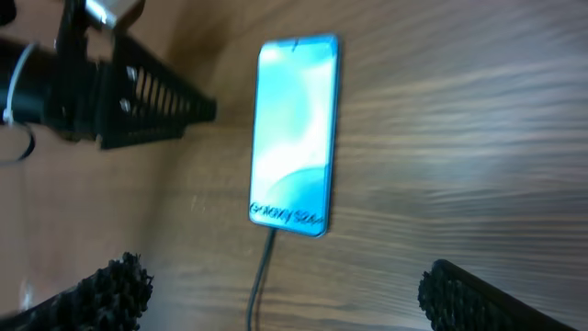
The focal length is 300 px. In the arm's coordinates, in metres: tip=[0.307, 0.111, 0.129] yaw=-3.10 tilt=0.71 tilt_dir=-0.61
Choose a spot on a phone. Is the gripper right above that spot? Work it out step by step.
Phone: pixel (299, 60)
Spot straight below the gripper: (402, 210)
Offset right in the picture: about -0.080 m
Offset up in the picture: about 0.116 m
Picture right, in the arm's axes = (cos(yaw), sin(yaw)) = (cos(-3.10), sin(-3.10)) = (-0.999, -0.042)
Picture up, in the arm's axes = (-sin(yaw), cos(yaw)) = (0.042, -0.999)
Move = offset right * picture right + offset up * picture up = -0.080 * (-0.999, -0.042) + 0.116 * (0.042, -0.999) = (0.085, -0.113) m
Target = tip + move = (0.307, 0.111) + (0.085, -0.113) = (0.392, -0.002) m
Distance to move = sqrt(0.085^2 + (-0.113)^2) = 0.141 m
Lined up (within 0.02 m)? 0.141 >= 0.02, so no
